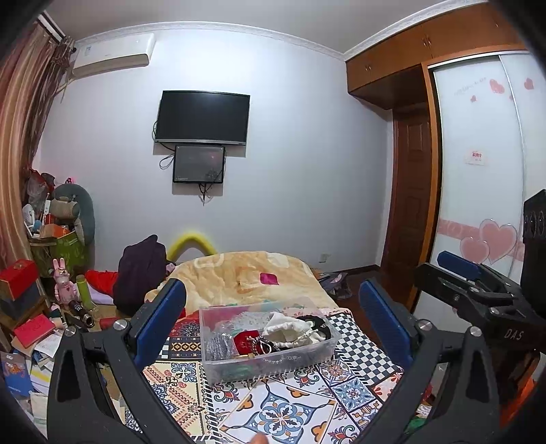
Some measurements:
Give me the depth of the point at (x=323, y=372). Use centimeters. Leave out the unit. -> 32.3
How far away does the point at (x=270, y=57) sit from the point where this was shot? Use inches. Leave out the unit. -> 61.0
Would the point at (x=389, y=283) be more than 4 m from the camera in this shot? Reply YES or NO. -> NO
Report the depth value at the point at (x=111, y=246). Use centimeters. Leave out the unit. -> 138.6
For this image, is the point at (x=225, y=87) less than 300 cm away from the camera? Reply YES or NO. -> YES
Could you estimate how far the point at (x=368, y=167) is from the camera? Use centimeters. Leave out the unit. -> 212.2
